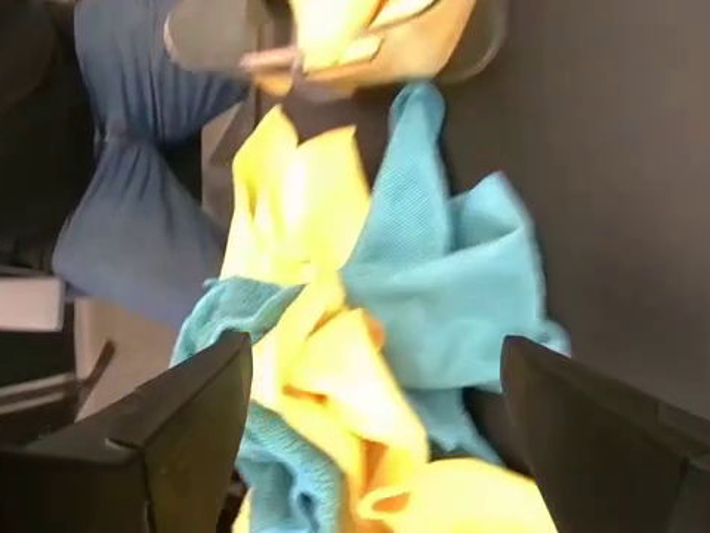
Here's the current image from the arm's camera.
Question: If I'm looking through this camera, how far away is the surface at (x=469, y=319)?
Answer: 25.7 centimetres

Question: What is the distance between the camera and the surface at (x=330, y=467)?
Answer: 22.9 centimetres

Question: how far away is the surface at (x=269, y=311) from the camera in this shot
Answer: 23.7 centimetres

Question: What's the camera depth reading for the surface at (x=303, y=317)?
Answer: 22.7 centimetres

Question: Tell me the distance between the camera and the surface at (x=361, y=28).
Answer: 26.2 centimetres

Question: What's the depth to the surface at (x=617, y=319)?
Answer: 25.3 centimetres

